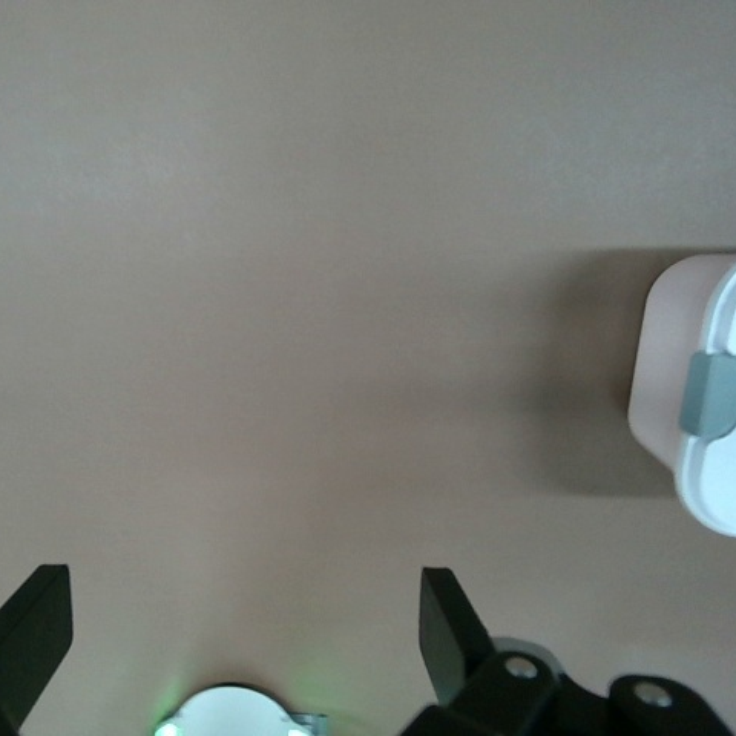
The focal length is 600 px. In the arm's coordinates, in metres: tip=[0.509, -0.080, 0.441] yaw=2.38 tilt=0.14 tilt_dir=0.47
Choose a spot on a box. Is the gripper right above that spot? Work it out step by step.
Box: at (715, 397)
Where the gripper would land: (293, 337)
Offset right in the picture ≈ 0.317 m
Offset up in the picture ≈ -0.021 m
Picture right, in the arm's axes = (cos(yaw), sin(yaw)) = (cos(2.38), sin(2.38)) = (-0.724, 0.690)
Picture up, in the arm's axes = (-sin(yaw), cos(yaw)) = (-0.690, -0.724)
Move = offset right × picture right + offset up × picture up = 0.317 × (-0.724, 0.690) + (-0.021) × (-0.690, -0.724) = (-0.215, 0.234) m
New position = tip + move = (0.509, -0.080) + (-0.215, 0.234) = (0.294, 0.154) m
Length of the move = √((-0.215)² + 0.234²) = 0.318 m
Lined up (within 0.02 m)? 0.318 ≥ 0.02, so no
